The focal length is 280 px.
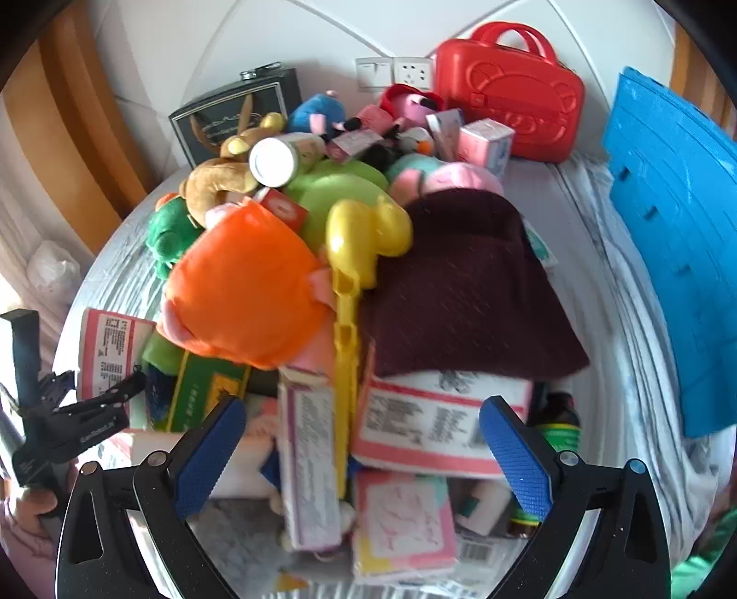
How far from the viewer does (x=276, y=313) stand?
17.5 cm

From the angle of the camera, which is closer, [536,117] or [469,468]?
[469,468]

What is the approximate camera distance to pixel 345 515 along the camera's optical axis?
151 millimetres

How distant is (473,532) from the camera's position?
6.54 inches

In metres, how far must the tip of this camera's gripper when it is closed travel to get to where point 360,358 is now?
0.051

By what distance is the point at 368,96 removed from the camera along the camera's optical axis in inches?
19.38

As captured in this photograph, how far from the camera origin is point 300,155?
0.240 metres

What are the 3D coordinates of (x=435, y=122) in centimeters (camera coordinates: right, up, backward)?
(10.8, 28.5, -34.0)

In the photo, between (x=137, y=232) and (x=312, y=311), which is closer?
(x=312, y=311)

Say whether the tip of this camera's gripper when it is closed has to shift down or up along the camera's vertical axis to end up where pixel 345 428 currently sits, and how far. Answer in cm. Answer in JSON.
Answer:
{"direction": "down", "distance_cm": 3.2}

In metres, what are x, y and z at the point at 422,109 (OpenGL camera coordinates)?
(0.089, 0.307, -0.337)

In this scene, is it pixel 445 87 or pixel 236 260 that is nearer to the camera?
pixel 236 260

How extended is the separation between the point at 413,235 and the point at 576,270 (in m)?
0.267

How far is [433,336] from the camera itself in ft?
0.484

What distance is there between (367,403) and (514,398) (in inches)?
3.76

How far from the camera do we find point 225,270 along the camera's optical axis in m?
0.153

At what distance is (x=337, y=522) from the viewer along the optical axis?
0.431ft

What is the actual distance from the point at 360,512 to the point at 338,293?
0.144m

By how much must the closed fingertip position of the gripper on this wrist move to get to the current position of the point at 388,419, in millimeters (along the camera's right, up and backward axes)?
(15, -27, -37)

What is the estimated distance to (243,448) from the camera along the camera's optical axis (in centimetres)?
15.5

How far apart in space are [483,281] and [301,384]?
0.408ft

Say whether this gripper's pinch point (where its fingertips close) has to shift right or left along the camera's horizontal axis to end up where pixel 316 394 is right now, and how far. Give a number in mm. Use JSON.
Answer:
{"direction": "left", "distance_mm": 26}

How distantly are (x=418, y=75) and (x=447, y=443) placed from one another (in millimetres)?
655

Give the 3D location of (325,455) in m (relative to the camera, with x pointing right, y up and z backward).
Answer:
(-0.020, -0.077, -0.142)

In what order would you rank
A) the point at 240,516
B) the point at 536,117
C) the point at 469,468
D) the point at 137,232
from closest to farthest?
the point at 240,516, the point at 469,468, the point at 536,117, the point at 137,232

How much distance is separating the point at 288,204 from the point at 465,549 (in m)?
0.306

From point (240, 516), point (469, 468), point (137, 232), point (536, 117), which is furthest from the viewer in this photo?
point (137, 232)
